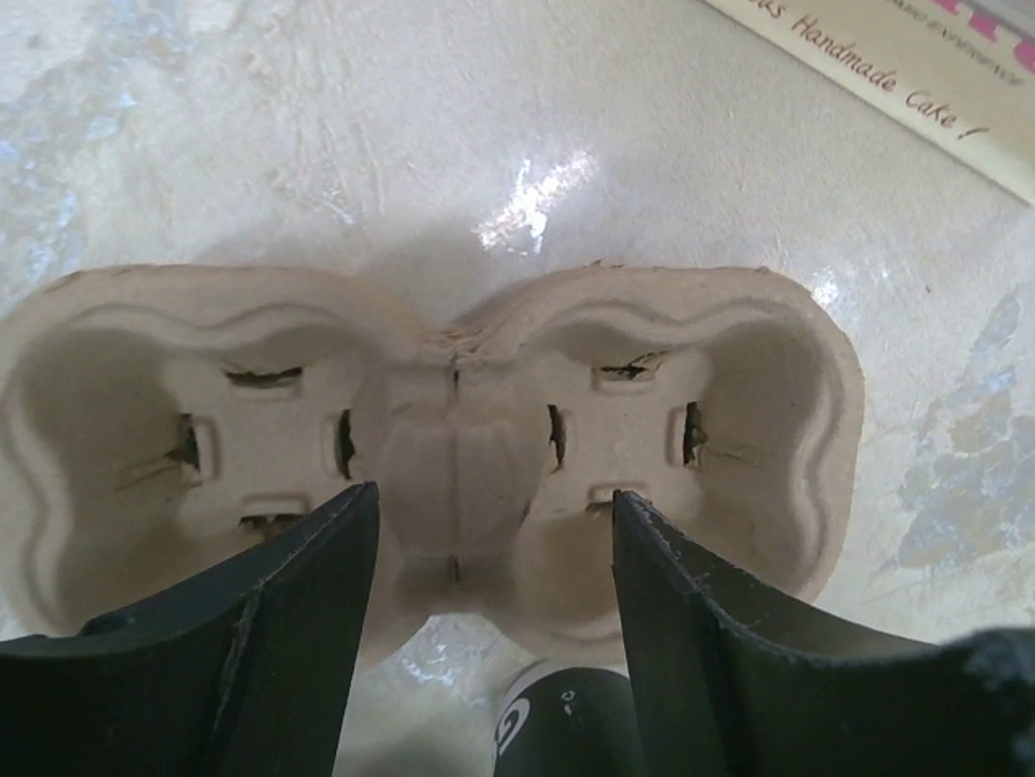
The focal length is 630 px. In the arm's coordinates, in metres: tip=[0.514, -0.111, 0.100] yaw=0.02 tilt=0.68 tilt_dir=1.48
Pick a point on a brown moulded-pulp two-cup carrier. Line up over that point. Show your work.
Brown moulded-pulp two-cup carrier: at (188, 405)
Spot straight below the gripper: (491, 485)
Gap right in the image: about -0.087 m
Gap up in the image: about 0.014 m
Image right, in the arm's axes = (cos(yaw), sin(yaw)) = (cos(0.02), sin(0.02)) = (1.000, 0.020)
Image up, in the arm's axes = (-sin(yaw), cos(yaw)) = (-0.020, 1.000)
Move = gap right * image right + gap up * image up = -0.087 * (1.000, 0.020) + 0.014 * (-0.020, 1.000) = (-0.087, 0.012) m
New position = tip + move = (0.514, -0.111) + (-0.087, 0.012) = (0.427, -0.099) m
Length of the move = sqrt((-0.087)^2 + 0.012^2) = 0.088 m
Lined up before moving (within 0.02 m)? 0.088 >= 0.02, so no
